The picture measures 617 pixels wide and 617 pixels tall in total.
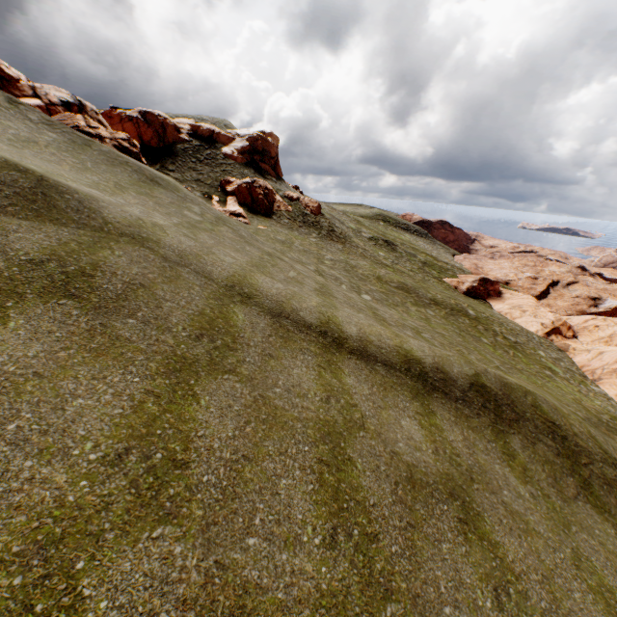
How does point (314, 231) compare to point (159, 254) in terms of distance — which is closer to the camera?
point (159, 254)

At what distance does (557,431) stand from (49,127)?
83.2 feet

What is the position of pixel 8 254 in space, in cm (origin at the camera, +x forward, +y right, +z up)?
(593, -577, 105)

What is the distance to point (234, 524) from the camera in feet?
13.7

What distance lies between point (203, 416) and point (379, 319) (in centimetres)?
1197

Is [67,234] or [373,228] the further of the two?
[373,228]

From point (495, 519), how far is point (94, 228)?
39.0 ft

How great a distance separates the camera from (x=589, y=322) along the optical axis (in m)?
40.3

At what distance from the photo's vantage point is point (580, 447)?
469 inches

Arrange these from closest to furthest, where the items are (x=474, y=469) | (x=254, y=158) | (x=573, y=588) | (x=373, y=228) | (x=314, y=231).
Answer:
(x=573, y=588) → (x=474, y=469) → (x=314, y=231) → (x=254, y=158) → (x=373, y=228)

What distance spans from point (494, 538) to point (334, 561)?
4117mm

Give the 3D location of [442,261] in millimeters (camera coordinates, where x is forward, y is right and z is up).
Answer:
(59500, 25938, 9018)

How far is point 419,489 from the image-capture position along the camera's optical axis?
21.1 ft

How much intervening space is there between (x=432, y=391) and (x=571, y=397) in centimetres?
1820

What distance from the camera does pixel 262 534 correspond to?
168 inches

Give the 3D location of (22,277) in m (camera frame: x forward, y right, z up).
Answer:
(5.73, -5.31, 0.58)

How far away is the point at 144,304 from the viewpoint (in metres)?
6.71

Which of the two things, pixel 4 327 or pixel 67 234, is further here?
pixel 67 234

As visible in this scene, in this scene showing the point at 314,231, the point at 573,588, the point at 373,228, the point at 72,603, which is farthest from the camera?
the point at 373,228

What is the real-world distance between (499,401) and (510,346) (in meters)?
19.5

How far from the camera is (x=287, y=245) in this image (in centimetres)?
2850

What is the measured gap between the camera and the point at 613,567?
296 inches

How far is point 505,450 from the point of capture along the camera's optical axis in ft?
32.0
